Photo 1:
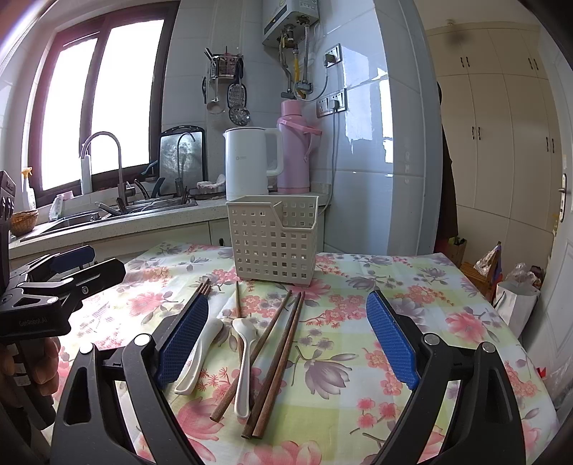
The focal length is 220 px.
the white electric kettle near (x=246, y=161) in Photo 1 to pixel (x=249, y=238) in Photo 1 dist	39.6 centimeters
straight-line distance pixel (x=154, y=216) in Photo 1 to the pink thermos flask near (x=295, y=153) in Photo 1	55.6 centimeters
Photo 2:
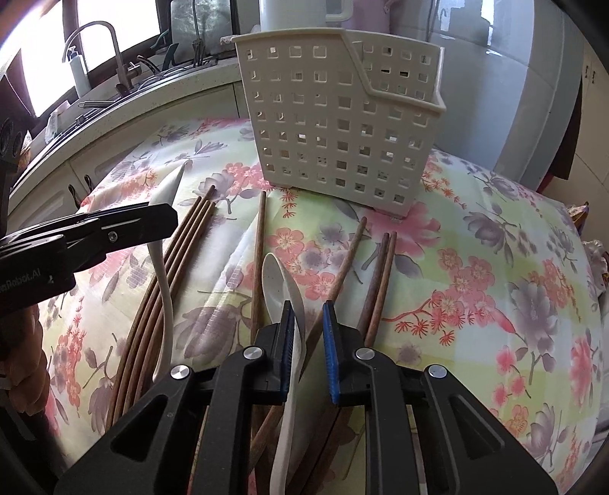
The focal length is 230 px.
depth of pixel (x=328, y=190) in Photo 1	83.6 centimeters
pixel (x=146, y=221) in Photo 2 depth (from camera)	9.7 centimeters
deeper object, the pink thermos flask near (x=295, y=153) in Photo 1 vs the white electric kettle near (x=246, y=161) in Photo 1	the pink thermos flask
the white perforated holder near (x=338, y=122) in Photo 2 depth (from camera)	14.5 centimeters
